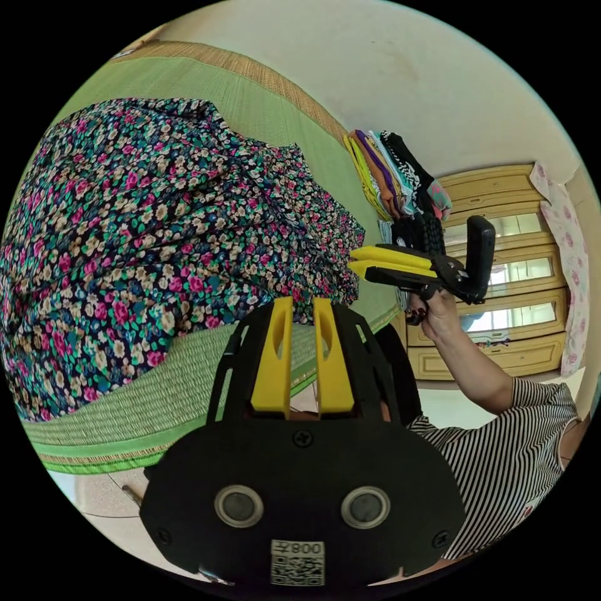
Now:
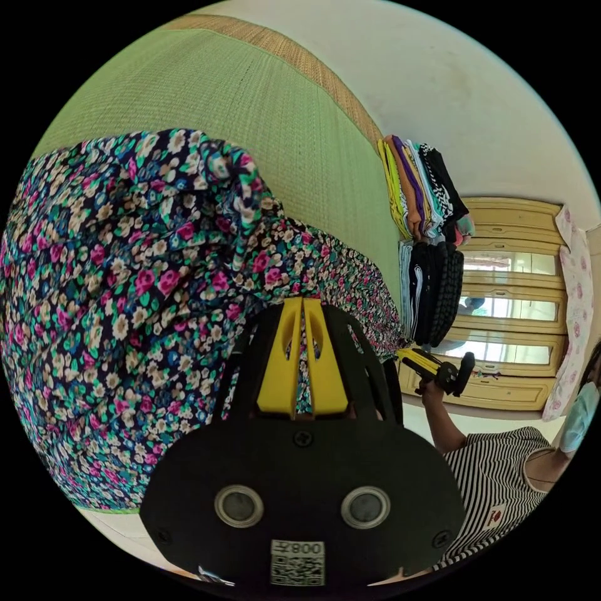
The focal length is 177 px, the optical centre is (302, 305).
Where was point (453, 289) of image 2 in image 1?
[437, 252]
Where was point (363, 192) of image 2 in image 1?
[336, 175]
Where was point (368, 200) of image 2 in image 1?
[341, 180]
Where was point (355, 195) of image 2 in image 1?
[329, 175]
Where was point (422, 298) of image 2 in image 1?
hidden
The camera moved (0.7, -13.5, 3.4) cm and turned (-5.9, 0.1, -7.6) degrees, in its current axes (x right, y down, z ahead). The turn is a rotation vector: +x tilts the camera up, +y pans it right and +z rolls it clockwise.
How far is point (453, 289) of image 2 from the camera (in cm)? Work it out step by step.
Same point in image 1: (437, 252)
Lens distortion: too large to triangulate
Depth ≈ 47.1 cm
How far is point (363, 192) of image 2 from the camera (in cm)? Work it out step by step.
Same point in image 1: (336, 175)
Lens distortion: too large to triangulate
Depth ≈ 33.9 cm
